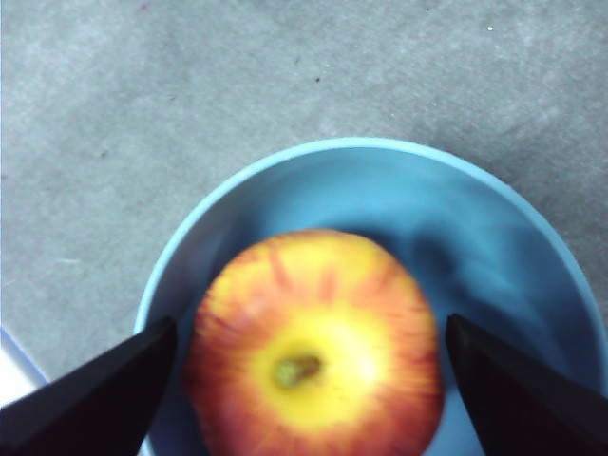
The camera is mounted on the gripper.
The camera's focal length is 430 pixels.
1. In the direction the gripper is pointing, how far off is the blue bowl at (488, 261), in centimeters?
Approximately 1.7 cm.
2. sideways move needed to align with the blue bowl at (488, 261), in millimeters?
About 54 mm right, I think.
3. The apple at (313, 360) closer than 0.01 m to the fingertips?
No
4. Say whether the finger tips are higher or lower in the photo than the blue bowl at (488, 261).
The finger tips are lower in the photo.
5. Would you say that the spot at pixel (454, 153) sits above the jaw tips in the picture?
Yes.
